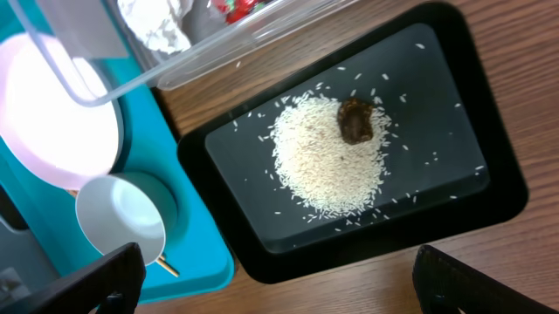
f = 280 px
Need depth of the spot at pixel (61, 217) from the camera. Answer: 16.4 inches
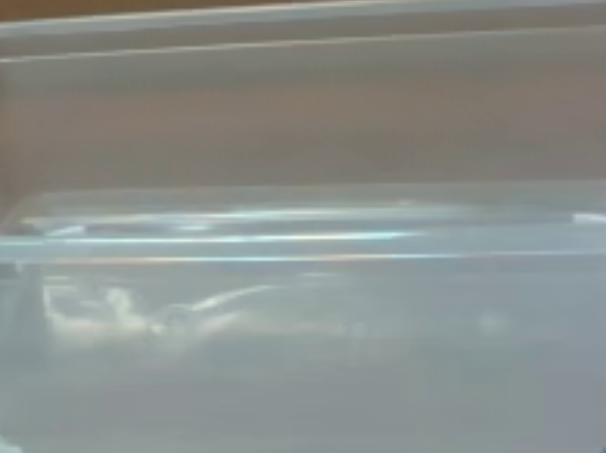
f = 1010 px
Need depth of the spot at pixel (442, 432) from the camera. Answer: 12.9 inches
